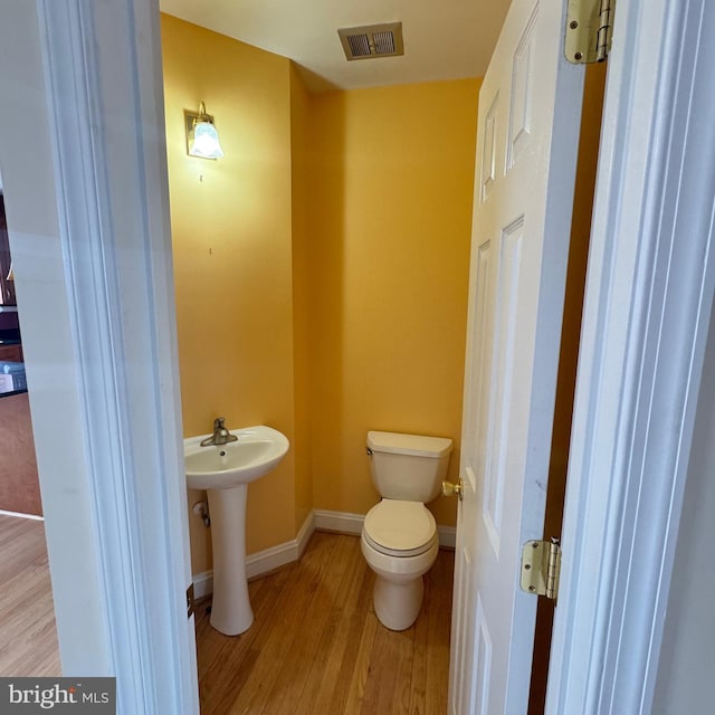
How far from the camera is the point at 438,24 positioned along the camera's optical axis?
1.53 metres

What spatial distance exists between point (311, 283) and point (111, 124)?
1688mm

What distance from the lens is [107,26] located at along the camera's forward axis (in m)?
0.52

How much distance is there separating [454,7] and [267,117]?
0.85 metres

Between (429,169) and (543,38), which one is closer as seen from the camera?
(543,38)

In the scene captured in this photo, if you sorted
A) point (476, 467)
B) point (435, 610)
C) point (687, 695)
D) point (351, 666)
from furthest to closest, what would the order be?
point (435, 610) > point (351, 666) > point (476, 467) > point (687, 695)

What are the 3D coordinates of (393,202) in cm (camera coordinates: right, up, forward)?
(19, 82, 208)

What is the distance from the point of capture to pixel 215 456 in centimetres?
175

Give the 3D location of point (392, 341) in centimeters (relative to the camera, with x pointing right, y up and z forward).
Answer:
(20, 9, 219)

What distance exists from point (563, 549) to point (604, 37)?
26.4 inches

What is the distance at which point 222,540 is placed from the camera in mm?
1695

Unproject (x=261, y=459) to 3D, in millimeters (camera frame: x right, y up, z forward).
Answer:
(-399, -427, 1641)

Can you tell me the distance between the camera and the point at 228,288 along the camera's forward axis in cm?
179

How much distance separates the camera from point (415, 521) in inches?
71.9

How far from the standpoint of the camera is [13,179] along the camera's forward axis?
542 mm

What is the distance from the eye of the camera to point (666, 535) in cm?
47

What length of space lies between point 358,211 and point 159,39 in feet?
5.16

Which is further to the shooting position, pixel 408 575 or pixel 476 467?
pixel 408 575

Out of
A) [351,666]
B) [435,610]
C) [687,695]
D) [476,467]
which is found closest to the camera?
[687,695]

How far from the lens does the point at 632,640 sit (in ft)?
1.63

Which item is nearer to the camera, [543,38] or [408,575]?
[543,38]

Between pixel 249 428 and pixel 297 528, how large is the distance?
0.70 meters

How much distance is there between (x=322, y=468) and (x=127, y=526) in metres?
1.85
